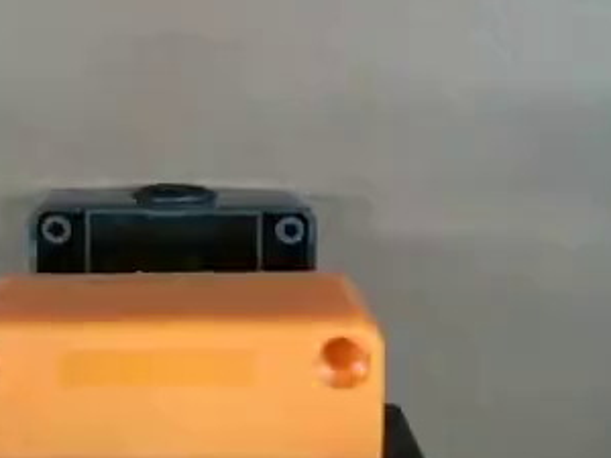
Is point (210, 363) farther from the camera than point (56, 115), or is it the other way around? -> point (56, 115)
how far away is point (210, 363) from point (56, 115)
I need it in cm. -> 11
Of point (469, 47) and point (141, 210), which has the smaller depth? -> point (141, 210)
I want to know how far point (251, 324) is from point (469, 47). I need it in cm. -> 13
If I'm looking through this camera, how far away is point (251, 324)? I need it in cm. -> 12
How far does point (212, 420) lie from the point of view of this shot? I need it in cm. -> 12
Depth estimate for point (153, 255), please. I need it in cm. -> 19
I need the actual distance from point (212, 420) to point (141, 210), not the on-screen one. I need it in cm. -> 8
